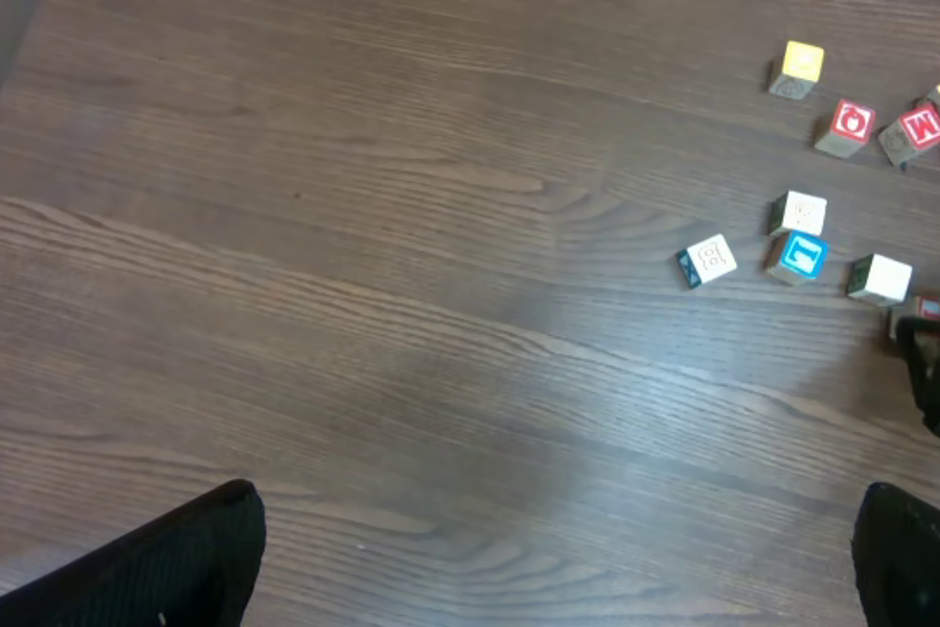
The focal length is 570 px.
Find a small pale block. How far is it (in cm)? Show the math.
Pixel: (705, 260)
Edge pixels: (684, 271), (729, 249)
Apparent size = √((729 - 684)² + (271 - 249)²) = 50 px
True size ≈ 3.7 cm
Depth = focal length × true size / apparent size = 570 × 3.7 / 50 = 42.2 cm
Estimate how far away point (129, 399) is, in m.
0.440
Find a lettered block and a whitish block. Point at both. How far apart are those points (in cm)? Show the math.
Lettered block: at (798, 68), depth ≈ 45.0 cm
Whitish block: at (798, 208), depth ≈ 43.5 cm
Difference across the image ≈ 11.5 cm
Depth difference = 45.0 - 43.5 = 1.5 cm
Total distance = √(difference across the image² + depth difference²) = √(11.5² + 1.5²) = 11.6 cm
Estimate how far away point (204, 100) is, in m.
0.475
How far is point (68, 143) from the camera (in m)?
0.469
